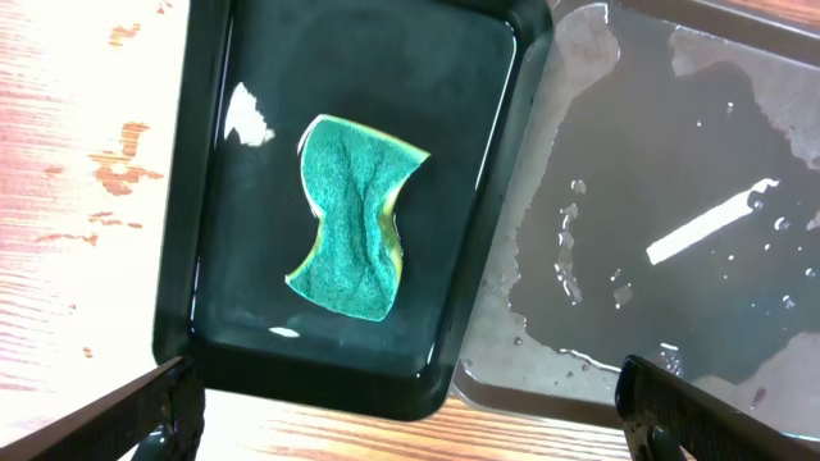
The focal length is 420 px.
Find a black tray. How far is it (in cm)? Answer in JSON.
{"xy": [419, 68], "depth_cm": 25.5}
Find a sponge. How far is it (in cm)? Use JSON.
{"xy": [360, 164], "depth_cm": 23.8}
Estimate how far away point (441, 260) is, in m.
0.286
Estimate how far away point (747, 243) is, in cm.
29.8
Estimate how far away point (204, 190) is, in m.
0.260
